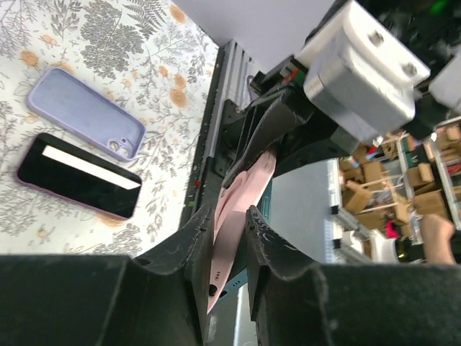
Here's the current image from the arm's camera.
gripper advance to level with the lavender case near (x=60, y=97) ... 238 mm
the phone near (x=55, y=167) approach depth from the jaw tips ... 145 mm
the lavender case lateral offset from jaws ... left: 230 mm
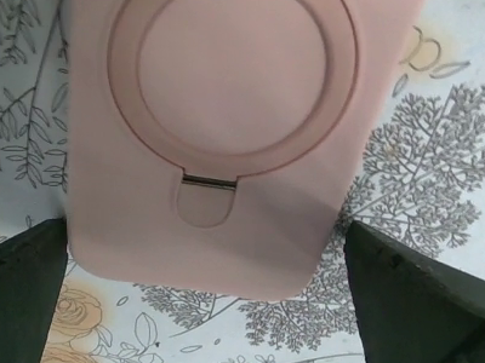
gripper advance to level with the pink case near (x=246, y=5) ... 11 mm
the pink case lateral offset from jaws ... right: 10 mm
